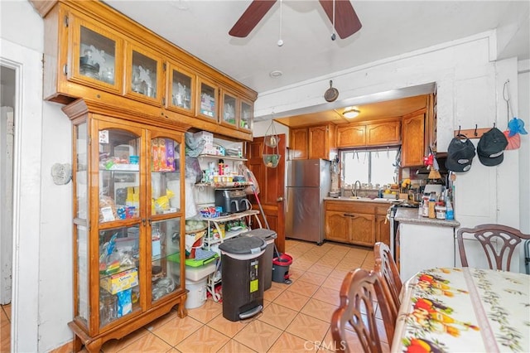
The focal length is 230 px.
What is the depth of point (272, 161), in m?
3.35
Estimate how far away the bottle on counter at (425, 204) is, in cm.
224.7
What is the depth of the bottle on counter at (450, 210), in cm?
203.0
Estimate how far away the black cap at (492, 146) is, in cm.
174.0
